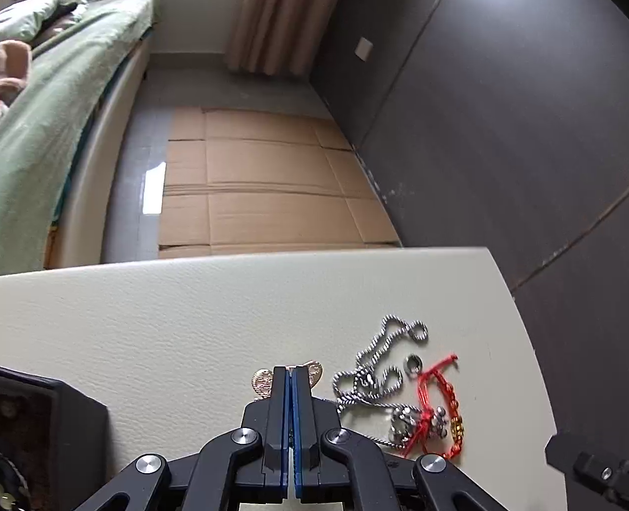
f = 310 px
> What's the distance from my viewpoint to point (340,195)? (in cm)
about 95.0 centimeters
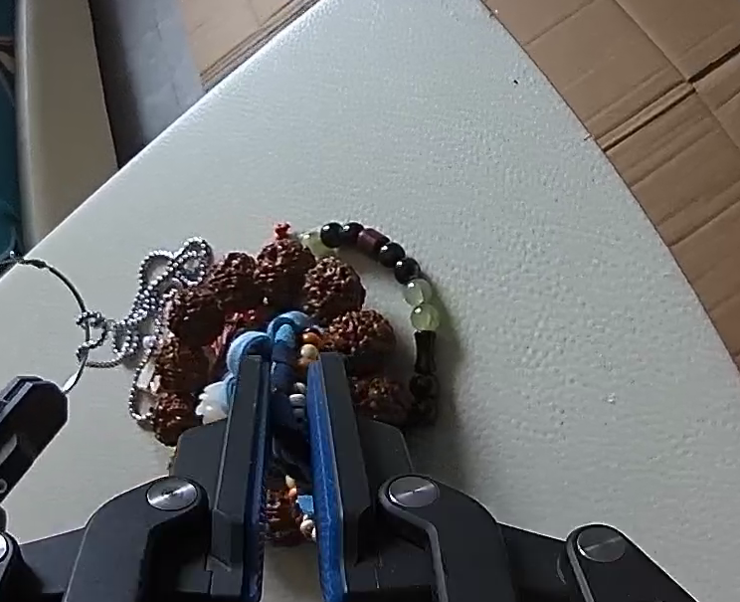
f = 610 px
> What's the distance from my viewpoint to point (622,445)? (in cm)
about 14.2 centimeters
